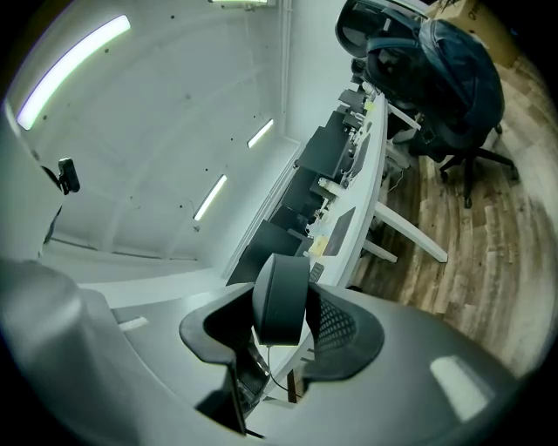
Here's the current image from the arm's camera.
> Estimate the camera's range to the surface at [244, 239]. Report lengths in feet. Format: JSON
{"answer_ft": 13.3}
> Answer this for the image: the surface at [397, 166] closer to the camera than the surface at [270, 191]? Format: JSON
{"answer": true}
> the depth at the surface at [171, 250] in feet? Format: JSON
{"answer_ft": 9.9}
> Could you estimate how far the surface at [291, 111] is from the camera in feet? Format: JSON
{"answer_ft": 11.7}
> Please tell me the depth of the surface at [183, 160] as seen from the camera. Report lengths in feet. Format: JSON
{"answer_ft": 7.6}
